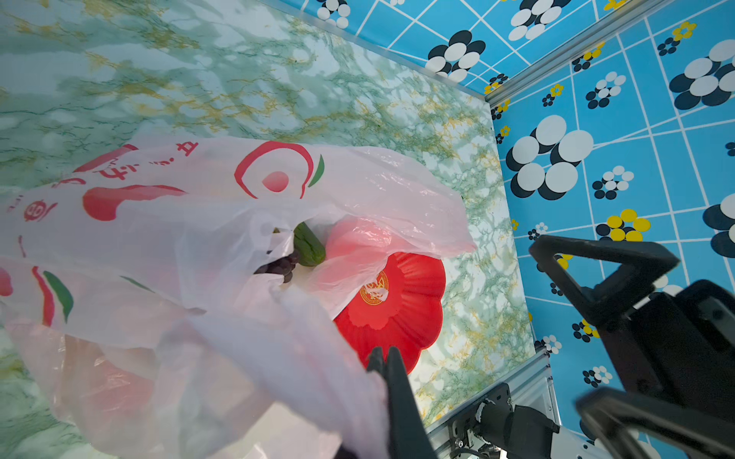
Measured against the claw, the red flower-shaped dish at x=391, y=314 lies right.
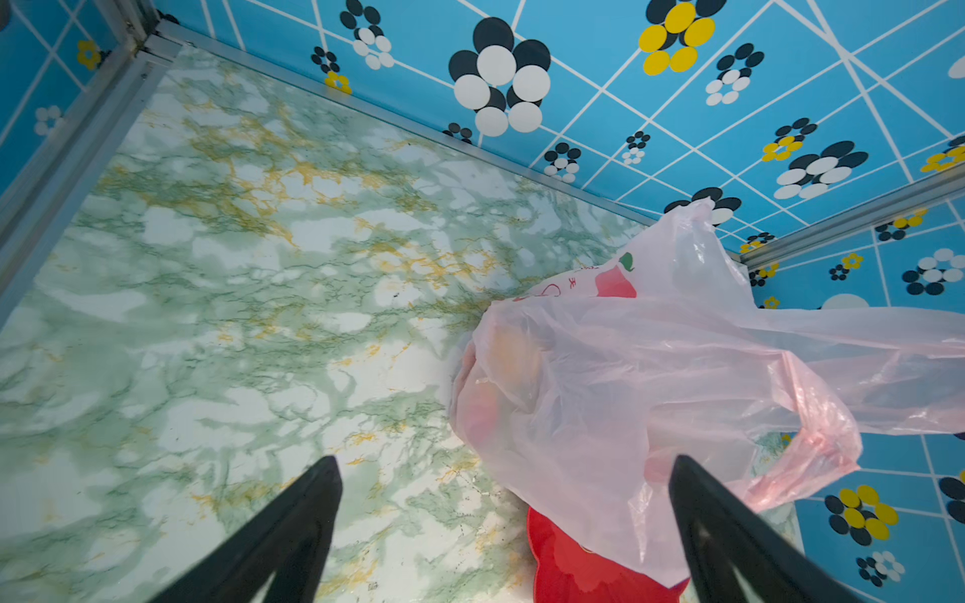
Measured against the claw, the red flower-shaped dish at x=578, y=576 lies right.
